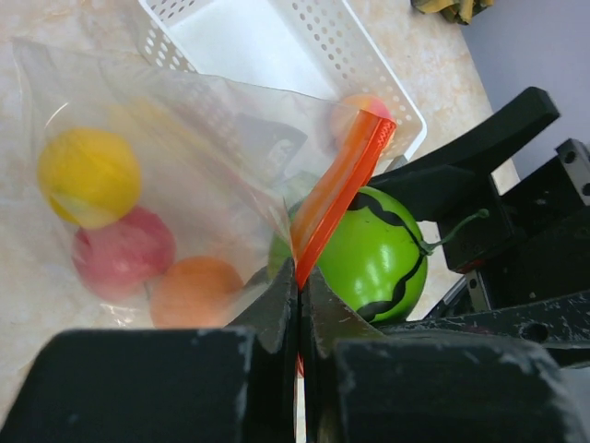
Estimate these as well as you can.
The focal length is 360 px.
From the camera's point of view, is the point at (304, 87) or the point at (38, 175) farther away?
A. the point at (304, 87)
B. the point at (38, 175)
A

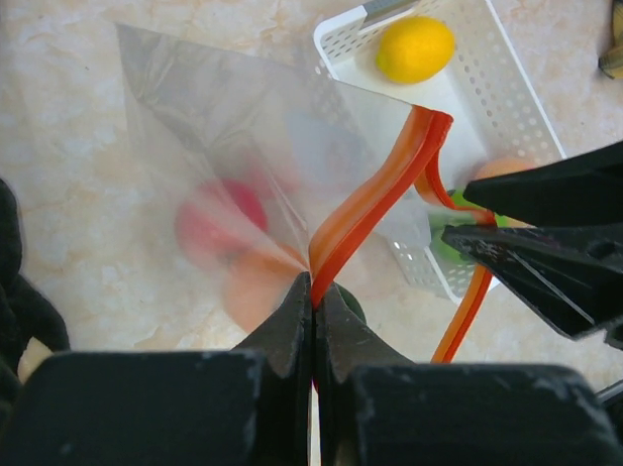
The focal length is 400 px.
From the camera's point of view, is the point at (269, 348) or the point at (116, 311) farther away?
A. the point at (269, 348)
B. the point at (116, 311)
B

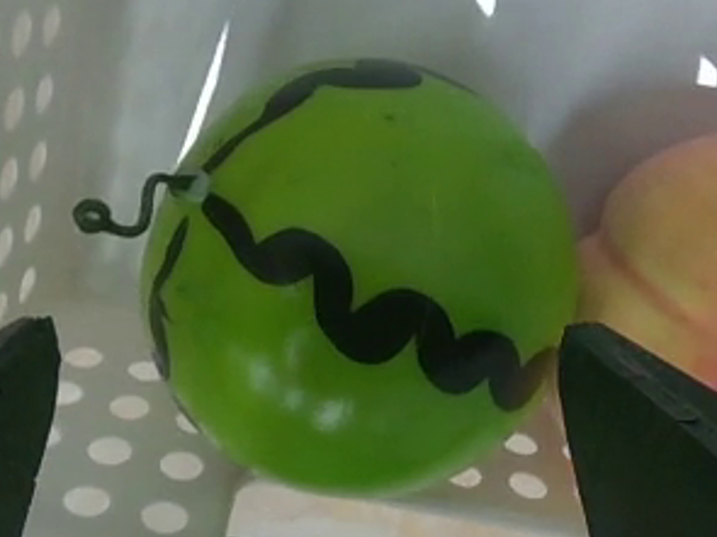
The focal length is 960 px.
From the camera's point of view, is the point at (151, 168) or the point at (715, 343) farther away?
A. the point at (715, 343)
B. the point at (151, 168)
B

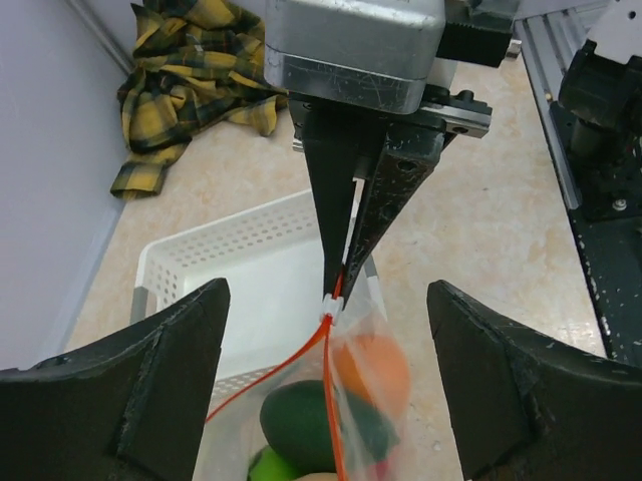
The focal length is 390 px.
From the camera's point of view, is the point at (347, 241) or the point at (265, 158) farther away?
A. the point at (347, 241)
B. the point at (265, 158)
B

